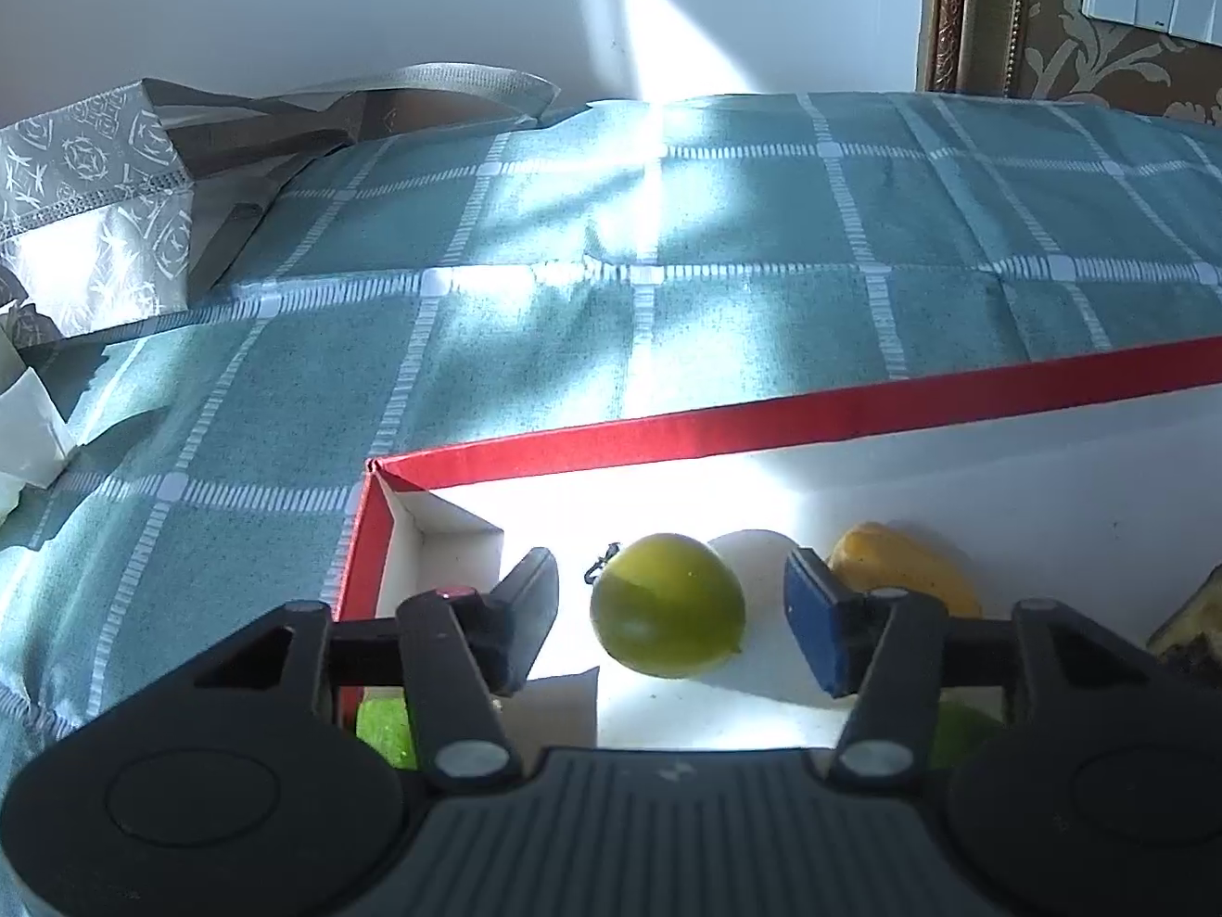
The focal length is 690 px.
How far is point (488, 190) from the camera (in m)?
0.332
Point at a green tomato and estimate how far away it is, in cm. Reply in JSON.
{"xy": [663, 605], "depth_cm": 14.6}
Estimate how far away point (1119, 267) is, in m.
0.263
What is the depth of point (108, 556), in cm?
19.1
